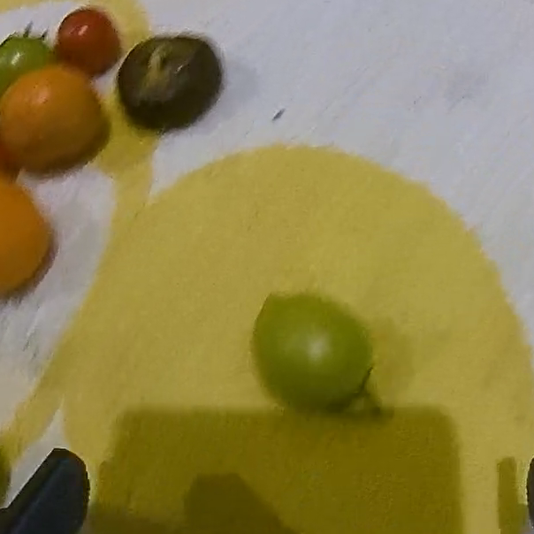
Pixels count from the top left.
**Question:** Turn the image a quarter turn counterclockwise. Which of the dark brown wrinkled fruit located at column 169, row 79 or the green tomato located at column 311, row 347 would then be further left?
**Answer:** The dark brown wrinkled fruit.

**Question:** Suppose the photo is turned upside down. Does the green tomato located at column 311, row 347 end up nearer the top than the dark brown wrinkled fruit located at column 169, row 79?
**Answer:** Yes.

**Question:** If the robot turned its wrist camera as little as possible so that the dark brown wrinkled fruit located at column 169, row 79 ended up dead centre, would it turn right or left?
**Answer:** Left.

**Question:** Which sits closer to the frame's left border: the green tomato located at column 311, row 347 or the dark brown wrinkled fruit located at column 169, row 79?
**Answer:** The dark brown wrinkled fruit.

